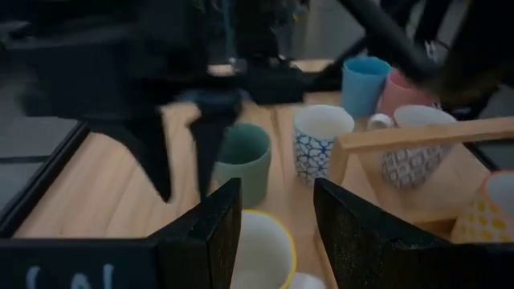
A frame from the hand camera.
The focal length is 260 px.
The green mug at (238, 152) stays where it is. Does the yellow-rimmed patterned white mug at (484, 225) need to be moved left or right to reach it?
Left
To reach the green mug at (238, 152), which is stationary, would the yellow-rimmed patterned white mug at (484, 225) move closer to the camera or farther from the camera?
Farther
